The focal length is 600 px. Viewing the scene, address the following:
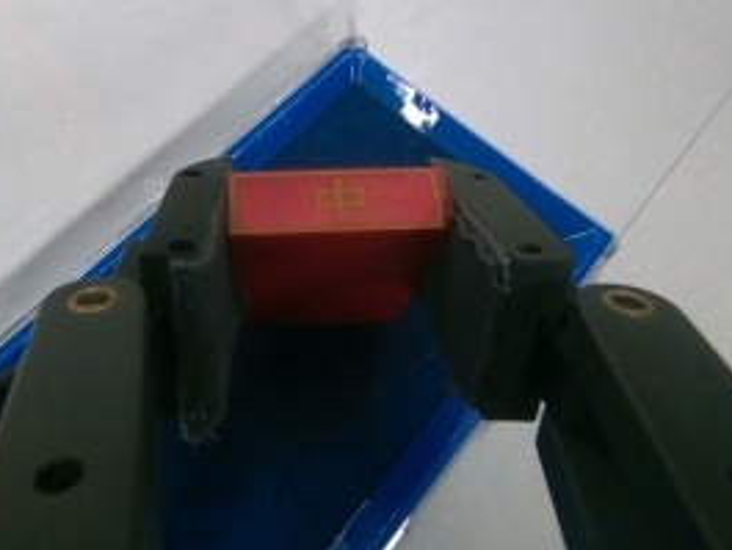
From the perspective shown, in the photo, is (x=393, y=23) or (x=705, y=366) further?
(x=393, y=23)

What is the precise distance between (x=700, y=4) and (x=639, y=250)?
10.2 cm

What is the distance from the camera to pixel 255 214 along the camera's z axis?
8.3cm

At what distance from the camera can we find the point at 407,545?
0.131 metres

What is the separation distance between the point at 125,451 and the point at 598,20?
8.01 inches

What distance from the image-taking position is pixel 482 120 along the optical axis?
178 mm

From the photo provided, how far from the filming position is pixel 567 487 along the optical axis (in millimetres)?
78

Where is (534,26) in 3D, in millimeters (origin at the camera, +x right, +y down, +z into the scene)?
(53, -79, 196)

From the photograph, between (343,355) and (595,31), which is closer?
(343,355)

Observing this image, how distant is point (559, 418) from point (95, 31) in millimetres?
159

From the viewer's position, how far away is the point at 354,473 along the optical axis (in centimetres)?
12.0

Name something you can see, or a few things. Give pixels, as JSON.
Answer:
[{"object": "blue-floored clear box", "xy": [512, 175]}]

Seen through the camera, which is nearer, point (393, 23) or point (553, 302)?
point (553, 302)

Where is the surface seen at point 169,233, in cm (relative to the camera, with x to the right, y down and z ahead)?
(-2.6, -0.5, 7.6)

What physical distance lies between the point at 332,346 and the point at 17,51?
0.123 metres

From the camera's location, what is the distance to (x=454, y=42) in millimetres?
188

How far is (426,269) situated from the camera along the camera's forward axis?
99mm

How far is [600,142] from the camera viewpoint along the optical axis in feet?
0.601
